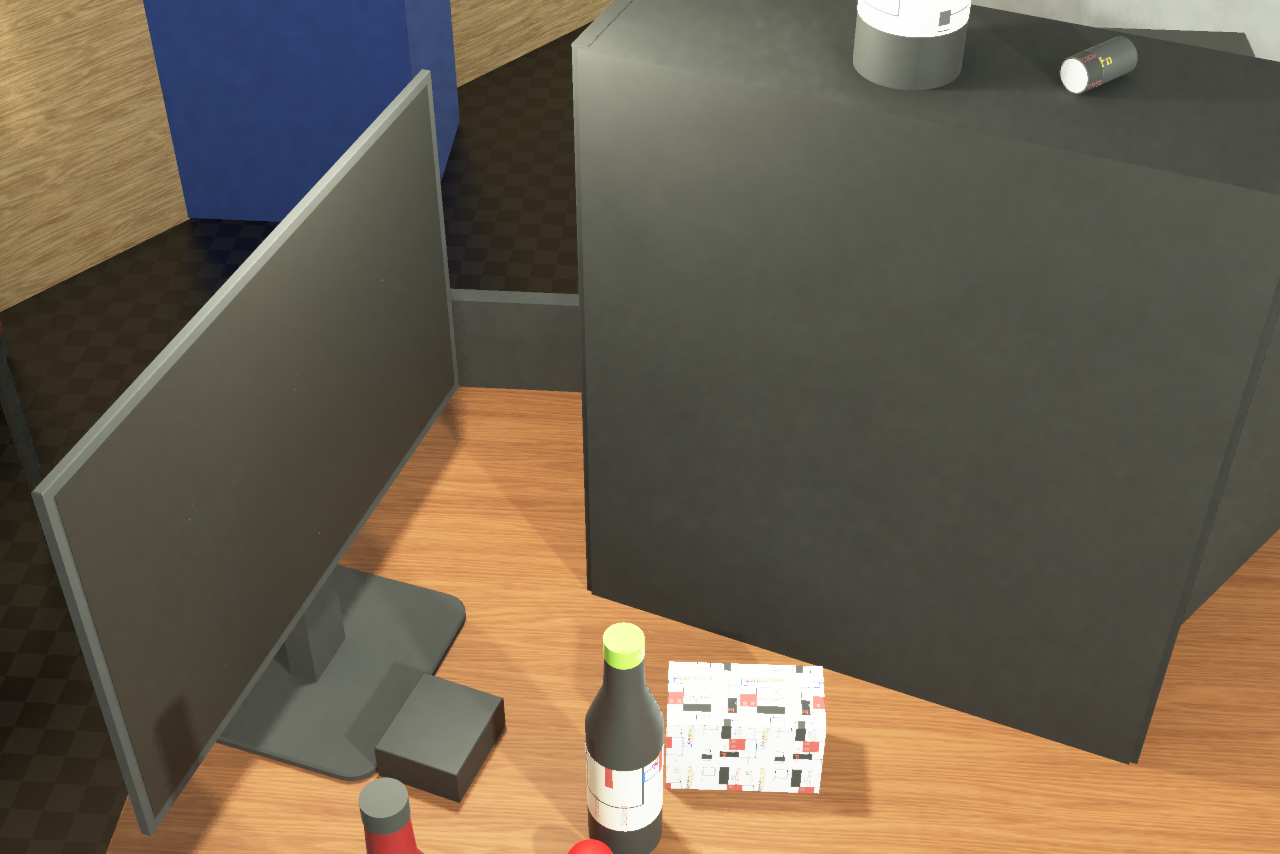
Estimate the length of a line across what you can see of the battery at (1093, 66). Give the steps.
Actual size ≈ 5.6 cm
Edge pixels: (1061, 81), (1135, 48)
Size in the image = sqrt((1135 - 1061)^2 + (81 - 48)^2) = 81 px
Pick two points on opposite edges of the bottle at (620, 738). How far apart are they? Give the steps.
Actual size ≈ 5.9 cm
Edge pixels: (585, 738), (663, 738)
Size in the image = 663 - 585 = 78 px
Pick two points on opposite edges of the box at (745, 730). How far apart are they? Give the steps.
Actual size ≈ 10.5 cm
Edge pixels: (744, 790), (748, 664)
Size in the image = sqrt((748 - 744)^2 + (790 - 664)^2) = 126 px
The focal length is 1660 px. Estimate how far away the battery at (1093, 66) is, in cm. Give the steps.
Depth = focal length * actual size / size in the image = 1660 * 5.6 / 81 = 114.8 cm
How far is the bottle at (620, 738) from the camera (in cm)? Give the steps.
Depth = focal length * actual size / size in the image = 1660 * 5.9 / 78 = 125.6 cm
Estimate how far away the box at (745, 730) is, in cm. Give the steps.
Depth = focal length * actual size / size in the image = 1660 * 10.5 / 126 = 138.3 cm
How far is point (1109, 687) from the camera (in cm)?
135.4
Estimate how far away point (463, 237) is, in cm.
350.2
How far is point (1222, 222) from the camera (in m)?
1.065
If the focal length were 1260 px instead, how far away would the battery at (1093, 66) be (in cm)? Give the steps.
Depth = focal length * actual size / size in the image = 1260 * 5.6 / 81 = 87.1 cm
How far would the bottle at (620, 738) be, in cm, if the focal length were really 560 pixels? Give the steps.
Depth = focal length * actual size / size in the image = 560 * 5.9 / 78 = 42.4 cm
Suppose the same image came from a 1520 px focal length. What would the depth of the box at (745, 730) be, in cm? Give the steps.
Depth = focal length * actual size / size in the image = 1520 * 10.5 / 126 = 126.7 cm
